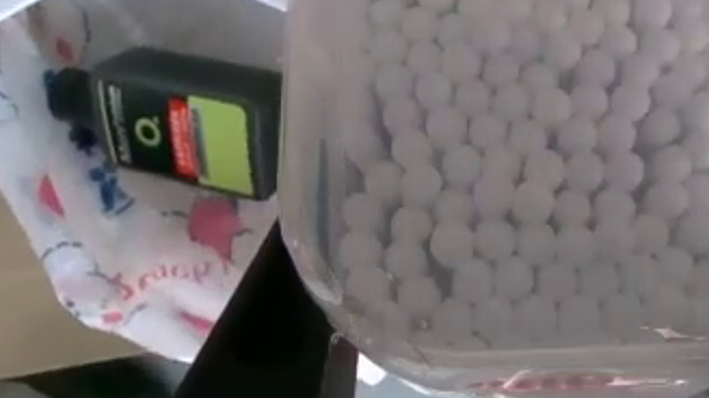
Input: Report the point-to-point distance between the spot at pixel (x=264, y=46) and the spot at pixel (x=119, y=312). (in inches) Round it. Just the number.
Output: 7
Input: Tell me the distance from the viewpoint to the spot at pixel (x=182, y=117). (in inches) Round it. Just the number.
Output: 16
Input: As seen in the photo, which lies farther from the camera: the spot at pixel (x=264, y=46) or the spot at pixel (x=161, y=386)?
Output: spot at pixel (x=161, y=386)
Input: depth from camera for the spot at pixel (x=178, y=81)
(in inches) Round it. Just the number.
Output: 16
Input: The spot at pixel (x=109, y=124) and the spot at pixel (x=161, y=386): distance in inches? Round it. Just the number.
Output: 50
